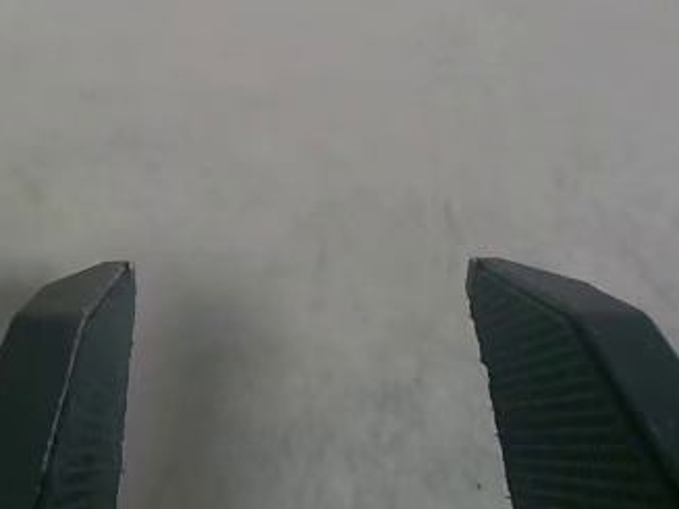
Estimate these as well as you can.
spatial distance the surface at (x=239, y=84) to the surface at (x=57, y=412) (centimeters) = 10.3
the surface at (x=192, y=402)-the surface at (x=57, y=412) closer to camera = surface at (x=57, y=412)
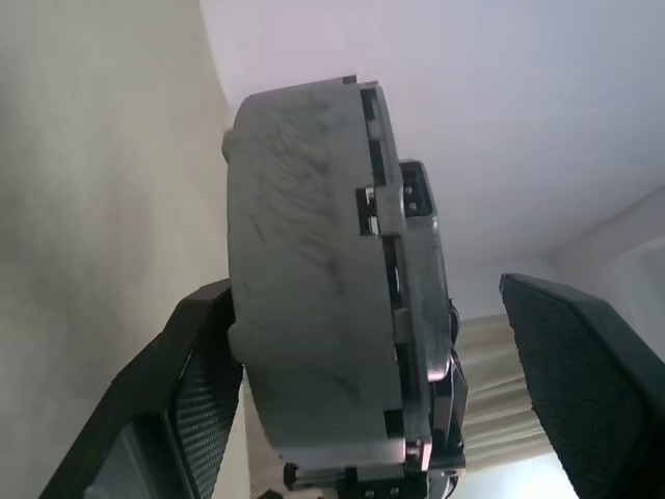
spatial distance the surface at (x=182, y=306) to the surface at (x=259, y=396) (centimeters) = 2.3
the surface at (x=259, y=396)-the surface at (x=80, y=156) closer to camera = surface at (x=259, y=396)
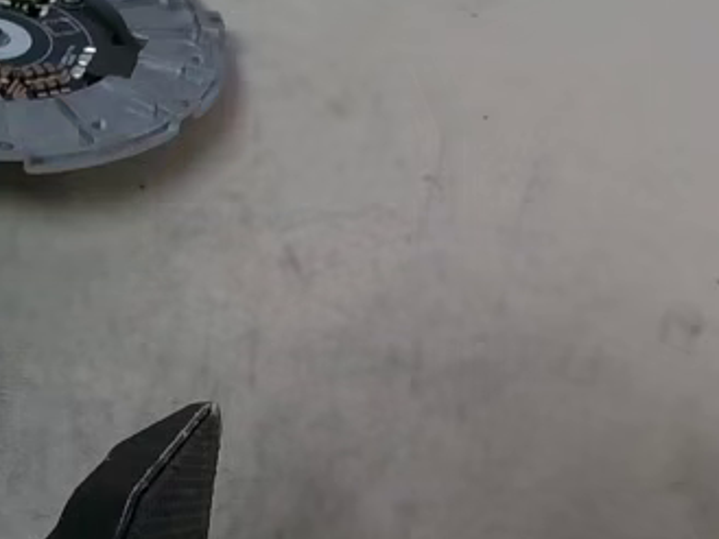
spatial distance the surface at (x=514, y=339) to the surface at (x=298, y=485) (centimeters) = 5.2
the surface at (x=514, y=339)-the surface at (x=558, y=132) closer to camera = surface at (x=514, y=339)
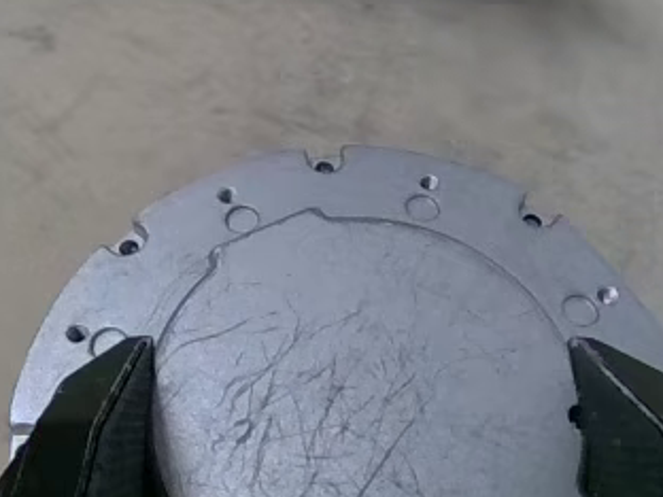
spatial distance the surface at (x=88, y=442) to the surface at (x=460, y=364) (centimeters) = 4.7
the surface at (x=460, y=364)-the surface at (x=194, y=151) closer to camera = surface at (x=460, y=364)
